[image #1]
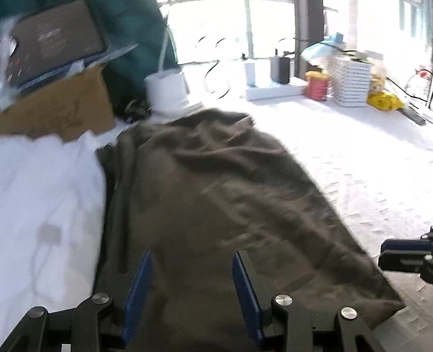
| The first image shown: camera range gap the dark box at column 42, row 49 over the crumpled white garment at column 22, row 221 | 2.6 in |
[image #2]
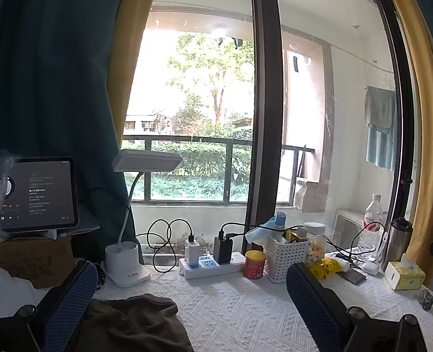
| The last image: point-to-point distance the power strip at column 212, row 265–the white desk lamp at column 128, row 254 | 8.6 in |
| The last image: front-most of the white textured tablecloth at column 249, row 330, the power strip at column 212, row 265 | The white textured tablecloth |
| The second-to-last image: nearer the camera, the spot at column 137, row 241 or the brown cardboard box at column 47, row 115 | The spot at column 137, row 241 |
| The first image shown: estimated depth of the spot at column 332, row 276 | 6.1 in |
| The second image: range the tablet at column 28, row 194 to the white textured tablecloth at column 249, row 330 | 21.0 in |
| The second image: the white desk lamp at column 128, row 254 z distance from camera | 19.2 in |
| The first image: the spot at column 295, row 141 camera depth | 13.1 in |
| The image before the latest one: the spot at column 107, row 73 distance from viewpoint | 15.3 in |
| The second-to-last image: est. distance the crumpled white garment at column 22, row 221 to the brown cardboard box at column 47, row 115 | 7.5 in |
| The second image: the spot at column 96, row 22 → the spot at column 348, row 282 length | 35.5 in |
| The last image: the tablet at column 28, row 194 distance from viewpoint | 13.7 in |
